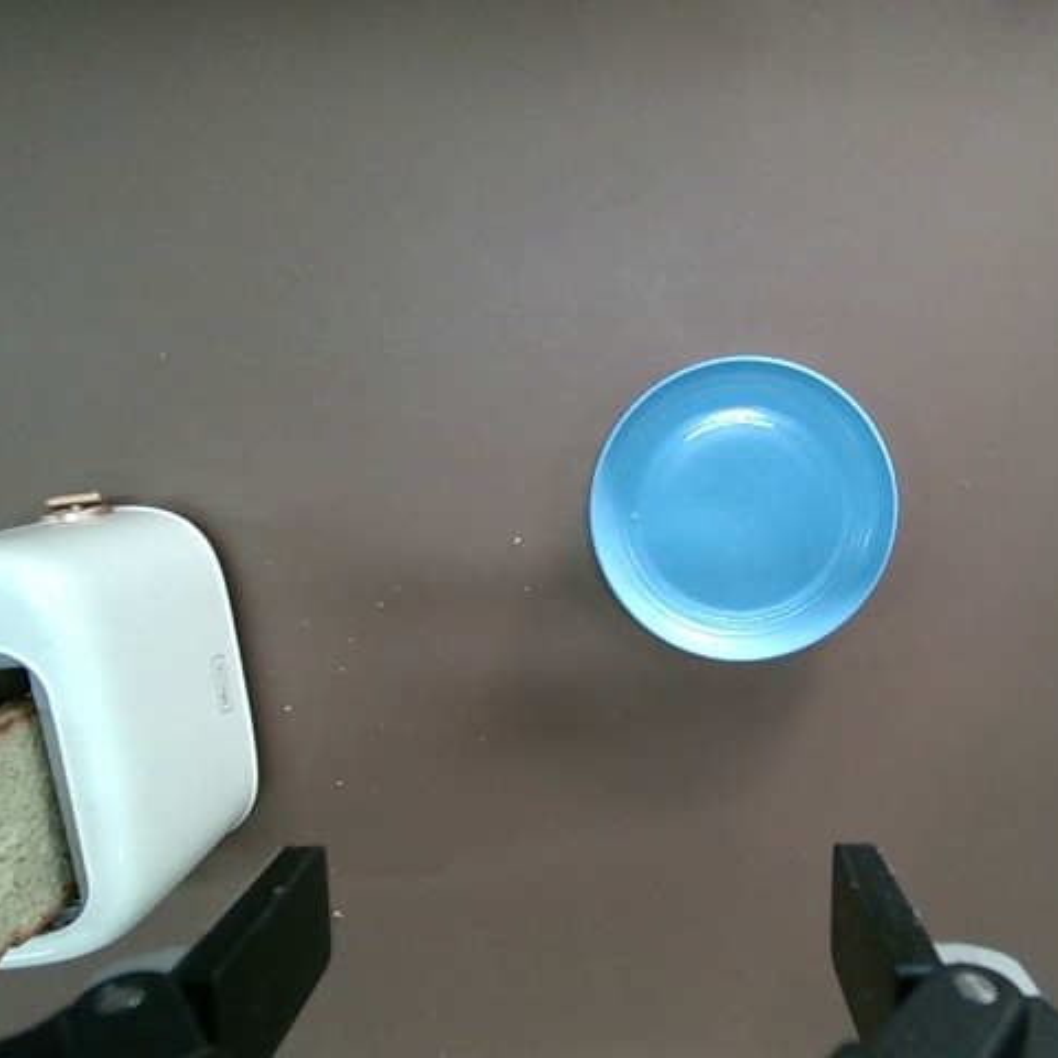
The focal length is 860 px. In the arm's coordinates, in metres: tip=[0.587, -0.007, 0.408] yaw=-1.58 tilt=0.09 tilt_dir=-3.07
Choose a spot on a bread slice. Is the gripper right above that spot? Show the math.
Bread slice: pixel (1, 882)
Spot straight below the gripper: (617, 522)
Error right in the image ≈ -0.292 m
Error up in the image ≈ -0.136 m
Image right, in the arm's axes = (cos(yaw), sin(yaw)) = (cos(-1.58), sin(-1.58)) = (-0.009, -1.000)
Image up, in the arm's axes = (-sin(yaw), cos(yaw)) = (1.000, -0.009)
Move = error right × image right + error up × image up = -0.292 × (-0.009, -1.000) + (-0.136) × (1.000, -0.009) = (-0.133, 0.293) m
New position = tip + move = (0.587, -0.007) + (-0.133, 0.293) = (0.454, 0.286) m
Length of the move = √((-0.133)² + 0.293²) = 0.322 m
Lined up (within 0.02 m)? 0.322 ≥ 0.02, so no
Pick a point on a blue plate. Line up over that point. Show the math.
Blue plate: pixel (746, 501)
Spot straight below the gripper: (617, 522)
Error right in the image ≈ 0.086 m
Error up in the image ≈ 0.011 m
Image right, in the arm's axes = (cos(yaw), sin(yaw)) = (cos(-1.58), sin(-1.58)) = (-0.009, -1.000)
Image up, in the arm's axes = (-sin(yaw), cos(yaw)) = (1.000, -0.009)
Move = error right × image right + error up × image up = 0.086 × (-0.009, -1.000) + 0.011 × (1.000, -0.009) = (0.010, -0.086) m
New position = tip + move = (0.587, -0.007) + (0.010, -0.086) = (0.597, -0.093) m
Length of the move = √(0.010² + (-0.086)²) = 0.087 m
Lined up to begin with (within 0.02 m)? 0.087 ≥ 0.02, so no
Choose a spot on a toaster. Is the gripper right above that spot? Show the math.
Toaster: pixel (93, 607)
Spot straight below the gripper: (617, 522)
Error right in the image ≈ -0.265 m
Error up in the image ≈ -0.016 m
Image right, in the arm's axes = (cos(yaw), sin(yaw)) = (cos(-1.58), sin(-1.58)) = (-0.009, -1.000)
Image up, in the arm's axes = (-sin(yaw), cos(yaw)) = (1.000, -0.009)
Move = error right × image right + error up × image up = -0.265 × (-0.009, -1.000) + (-0.016) × (1.000, -0.009) = (-0.014, 0.265) m
New position = tip + move = (0.587, -0.007) + (-0.014, 0.265) = (0.573, 0.258) m
Length of the move = √((-0.014)² + 0.265²) = 0.265 m
Lined up (within 0.02 m)? 0.265 ≥ 0.02, so no
